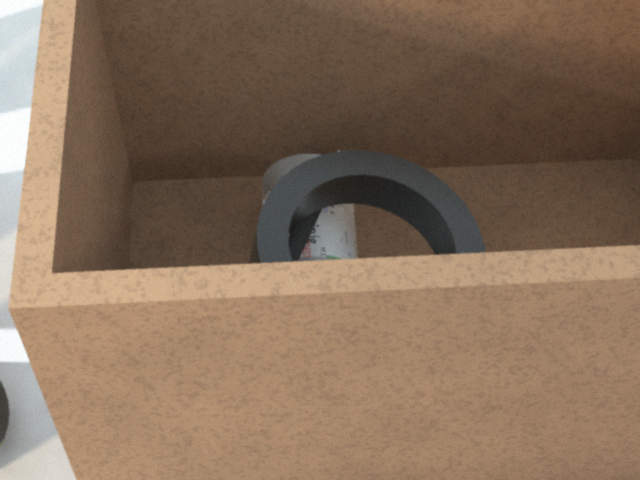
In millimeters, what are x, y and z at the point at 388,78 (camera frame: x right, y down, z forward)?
(34, -80, 602)

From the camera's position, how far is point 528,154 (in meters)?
0.656

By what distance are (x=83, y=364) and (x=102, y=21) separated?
7.35 inches

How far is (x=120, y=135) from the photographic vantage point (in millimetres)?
615

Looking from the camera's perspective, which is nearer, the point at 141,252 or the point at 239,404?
the point at 239,404

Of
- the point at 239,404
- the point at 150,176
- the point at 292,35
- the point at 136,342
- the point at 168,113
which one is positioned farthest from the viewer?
the point at 150,176

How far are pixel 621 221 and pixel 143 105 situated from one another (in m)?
0.254

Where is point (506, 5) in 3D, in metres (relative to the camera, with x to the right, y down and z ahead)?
(0.086, -0.109, 0.566)

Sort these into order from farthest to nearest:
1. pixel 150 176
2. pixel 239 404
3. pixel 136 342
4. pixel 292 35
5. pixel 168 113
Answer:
pixel 150 176, pixel 168 113, pixel 292 35, pixel 239 404, pixel 136 342

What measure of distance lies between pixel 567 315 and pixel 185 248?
252mm

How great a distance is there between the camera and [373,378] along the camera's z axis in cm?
46.5

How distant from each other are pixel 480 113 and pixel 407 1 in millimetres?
90

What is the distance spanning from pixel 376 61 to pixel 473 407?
0.617 feet

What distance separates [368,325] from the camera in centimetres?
43.4

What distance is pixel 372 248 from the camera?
2.068 feet

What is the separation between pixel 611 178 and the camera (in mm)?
656

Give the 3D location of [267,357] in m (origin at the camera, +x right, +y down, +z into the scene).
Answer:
(-0.019, 0.043, 0.448)

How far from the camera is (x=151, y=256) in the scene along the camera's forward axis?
2.061 feet

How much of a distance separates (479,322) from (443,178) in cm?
23.0

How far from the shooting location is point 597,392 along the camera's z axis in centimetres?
48.4

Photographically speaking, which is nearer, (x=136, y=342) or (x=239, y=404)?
(x=136, y=342)

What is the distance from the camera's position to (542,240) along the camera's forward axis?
2.075 feet
